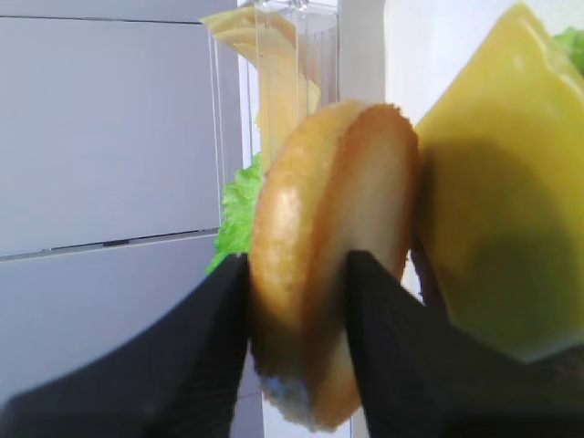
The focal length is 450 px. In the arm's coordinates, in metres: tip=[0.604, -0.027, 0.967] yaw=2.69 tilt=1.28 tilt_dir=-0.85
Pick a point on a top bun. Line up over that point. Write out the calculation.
Top bun: at (328, 265)
Where the gripper would land: (471, 288)
Offset right in the picture ≈ 0.015 m (as if seen from straight overhead; perspective puts the point's pixel left of the landing spot)
Offset up in the picture ≈ 0.012 m
Picture right, in the arm's axes = (cos(yaw), sin(yaw)) = (cos(2.69), sin(2.69)) = (-0.900, 0.436)
Picture up, in the arm's axes = (-sin(yaw), cos(yaw)) = (-0.436, -0.900)
Move = offset right × picture right + offset up × picture up = 0.015 × (-0.900, 0.436) + 0.012 × (-0.436, -0.900) = (-0.019, -0.004) m
New position = tip + move = (0.604, -0.027) + (-0.019, -0.004) = (0.585, -0.031) m
Length of the move = √((-0.019)² + (-0.004)²) = 0.019 m
Lined up to begin with (within 0.02 m)? 0.019 < 0.02, so yes
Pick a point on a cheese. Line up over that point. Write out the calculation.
Cheese: at (497, 247)
Where the gripper would land: (471, 288)
Offset right in the picture ≈ 0.011 m
Offset up in the picture ≈ 0.013 m
Picture right, in the arm's axes = (cos(yaw), sin(yaw)) = (cos(2.69), sin(2.69)) = (-0.900, 0.436)
Picture up, in the arm's axes = (-sin(yaw), cos(yaw)) = (-0.436, -0.900)
Move = offset right × picture right + offset up × picture up = 0.011 × (-0.900, 0.436) + 0.013 × (-0.436, -0.900) = (-0.016, -0.007) m
New position = tip + move = (0.604, -0.027) + (-0.016, -0.007) = (0.588, -0.034) m
Length of the move = √((-0.016)² + (-0.007)²) = 0.017 m
Lined up to begin with (within 0.02 m)? 0.017 < 0.02, so yes
